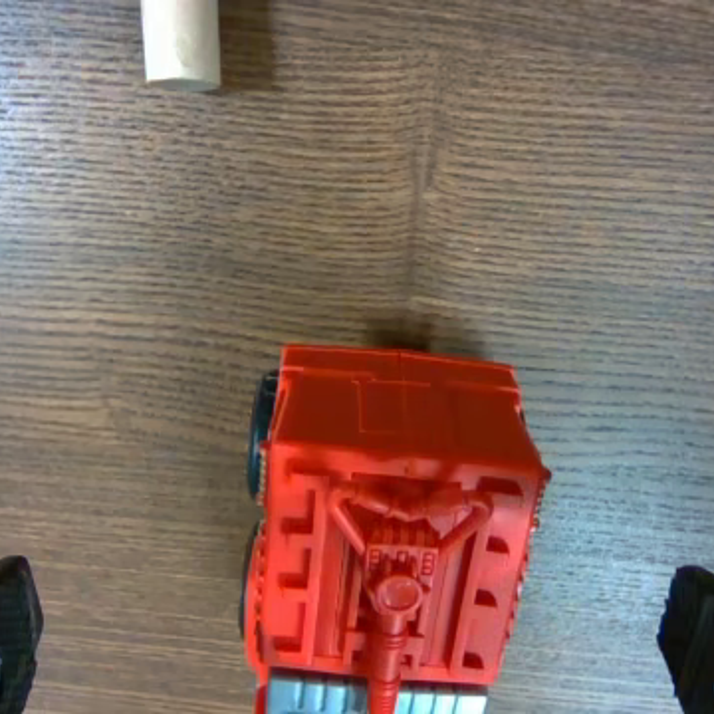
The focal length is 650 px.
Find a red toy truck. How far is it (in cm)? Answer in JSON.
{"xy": [395, 467], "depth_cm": 10.1}
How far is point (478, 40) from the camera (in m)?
0.142
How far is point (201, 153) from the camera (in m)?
0.150
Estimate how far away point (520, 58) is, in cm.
14.3
